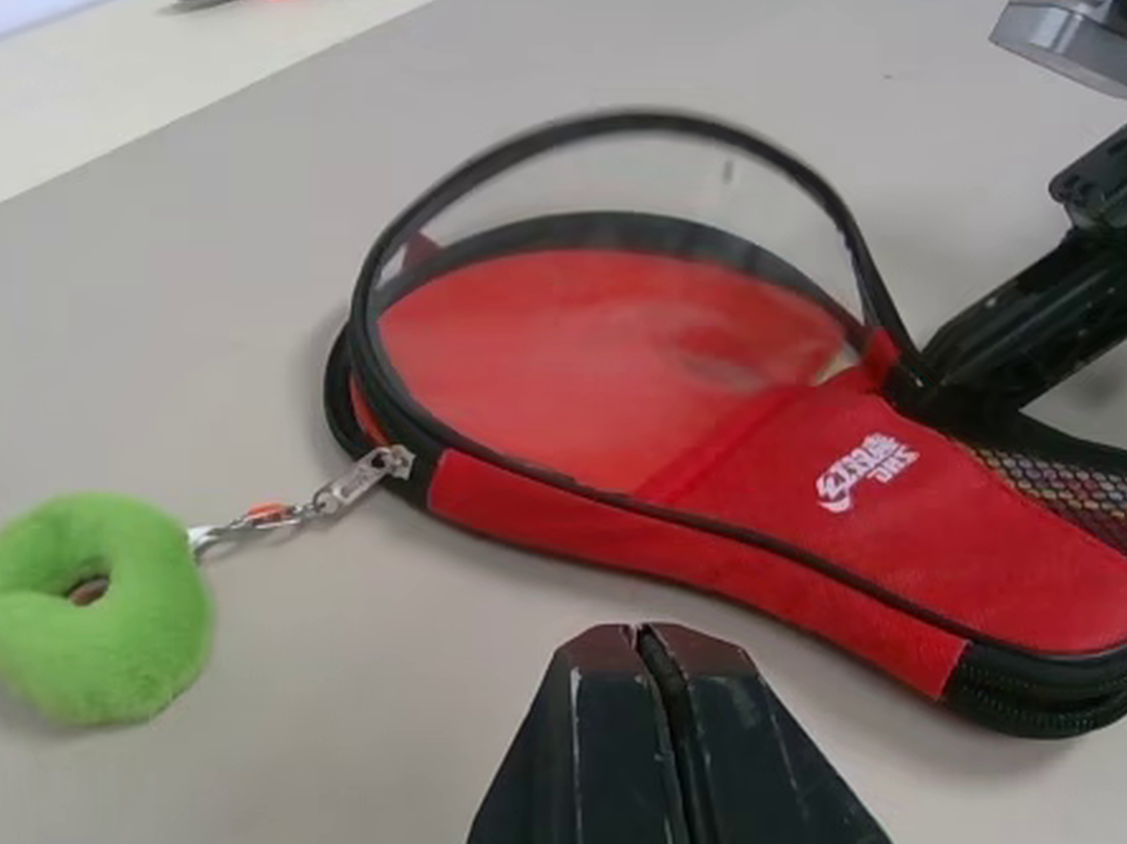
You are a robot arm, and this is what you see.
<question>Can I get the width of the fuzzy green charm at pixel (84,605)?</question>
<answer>58 millimeters</answer>
